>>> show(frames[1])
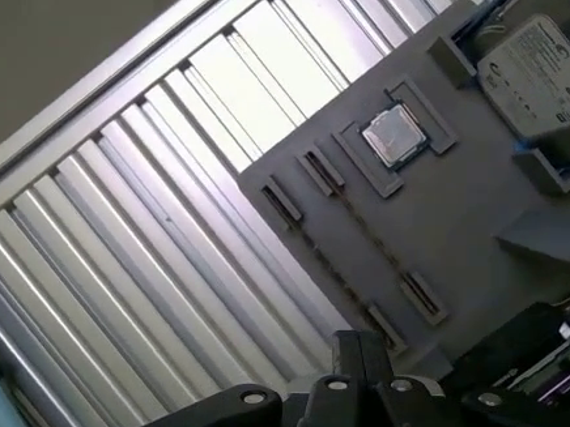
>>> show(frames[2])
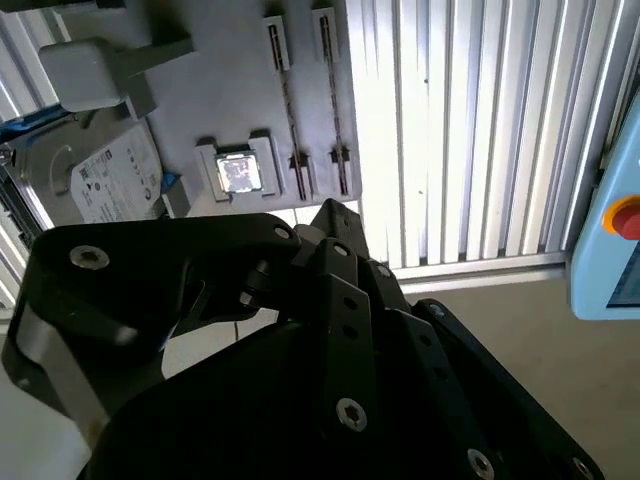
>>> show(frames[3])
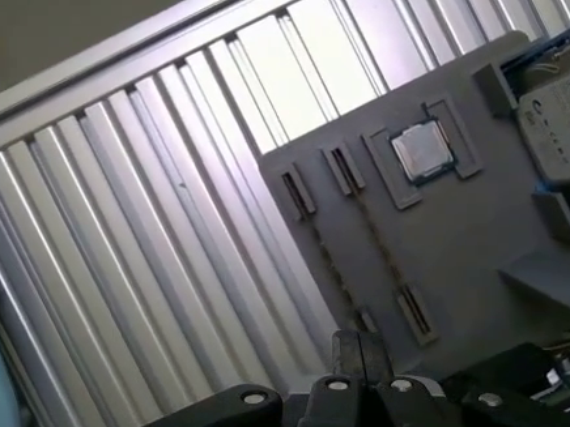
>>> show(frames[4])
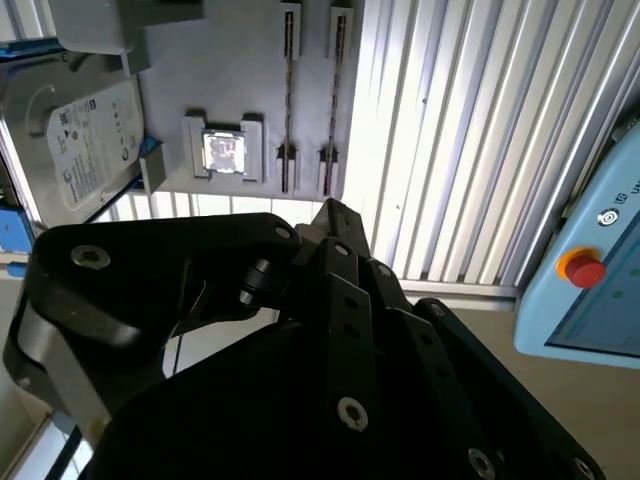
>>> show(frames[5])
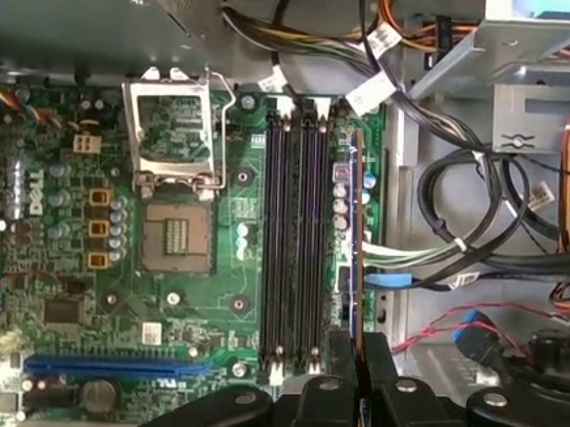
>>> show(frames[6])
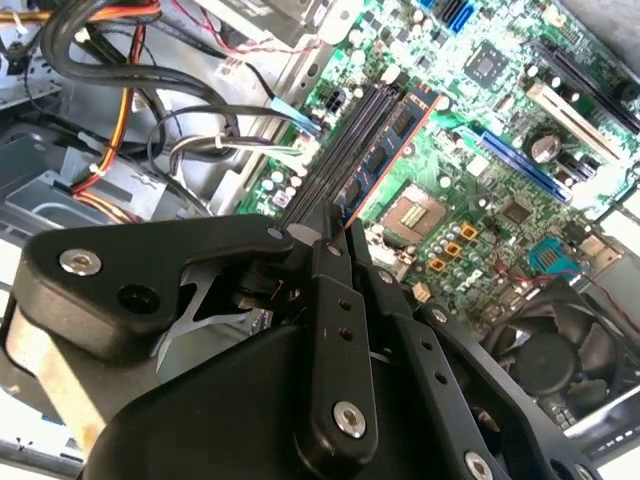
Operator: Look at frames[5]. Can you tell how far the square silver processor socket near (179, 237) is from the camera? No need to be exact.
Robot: By my estimate, the square silver processor socket near (179, 237) is 12 in from the camera.
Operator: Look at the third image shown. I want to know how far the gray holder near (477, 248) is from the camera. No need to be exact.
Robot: Along the camera's viewing axis, the gray holder near (477, 248) is 14 in out.
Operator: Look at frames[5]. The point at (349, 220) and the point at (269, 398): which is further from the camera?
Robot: Given the point at (349, 220) and the point at (269, 398), the farther one from the lens is the point at (349, 220).
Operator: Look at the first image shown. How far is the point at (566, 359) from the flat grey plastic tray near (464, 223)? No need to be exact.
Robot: The actual distance between the point at (566, 359) and the flat grey plastic tray near (464, 223) is close to 5 in.
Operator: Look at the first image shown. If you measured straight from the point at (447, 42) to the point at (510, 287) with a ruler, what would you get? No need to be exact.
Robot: Measured in 3D, the distance from the point at (447, 42) to the point at (510, 287) is 7 in.
